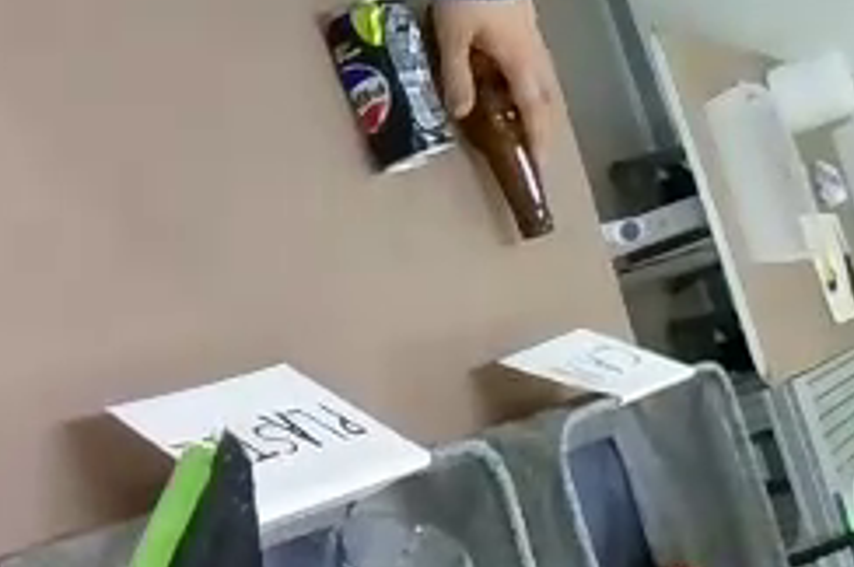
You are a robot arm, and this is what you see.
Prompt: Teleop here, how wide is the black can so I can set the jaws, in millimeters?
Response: 55mm

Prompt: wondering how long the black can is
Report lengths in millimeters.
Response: 112mm

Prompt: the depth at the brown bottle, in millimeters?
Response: 932mm

